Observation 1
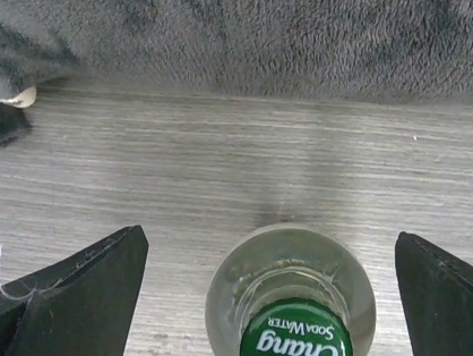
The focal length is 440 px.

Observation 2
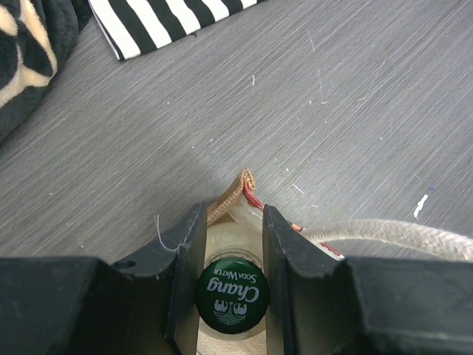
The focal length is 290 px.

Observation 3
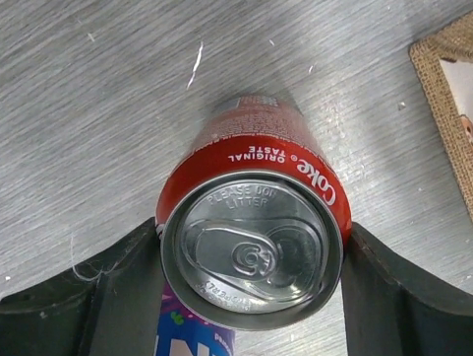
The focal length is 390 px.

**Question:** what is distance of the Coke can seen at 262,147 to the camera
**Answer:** Approximately 11.5 cm

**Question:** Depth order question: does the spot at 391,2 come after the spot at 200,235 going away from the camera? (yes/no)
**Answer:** Yes

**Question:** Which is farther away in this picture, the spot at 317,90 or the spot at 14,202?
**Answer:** The spot at 14,202

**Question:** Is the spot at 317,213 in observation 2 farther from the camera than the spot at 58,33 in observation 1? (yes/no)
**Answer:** Yes

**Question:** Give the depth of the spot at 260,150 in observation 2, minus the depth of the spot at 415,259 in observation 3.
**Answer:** 8.9 cm

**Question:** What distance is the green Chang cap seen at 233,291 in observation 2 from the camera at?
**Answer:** Approximately 10.2 cm

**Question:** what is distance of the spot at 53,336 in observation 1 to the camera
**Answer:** Approximately 9.2 cm

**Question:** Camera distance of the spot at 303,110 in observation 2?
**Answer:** Approximately 34.2 cm

